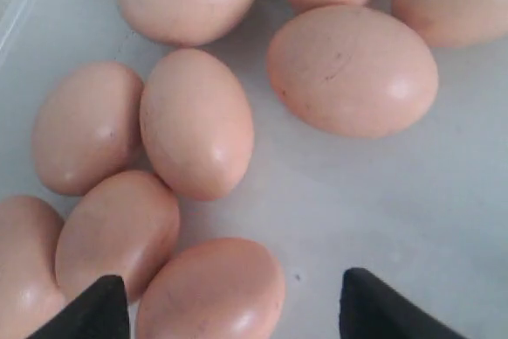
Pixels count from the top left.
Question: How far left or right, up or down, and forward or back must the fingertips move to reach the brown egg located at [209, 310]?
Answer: 0.7cm left, 1.1cm down and 1.3cm forward from the fingertips.

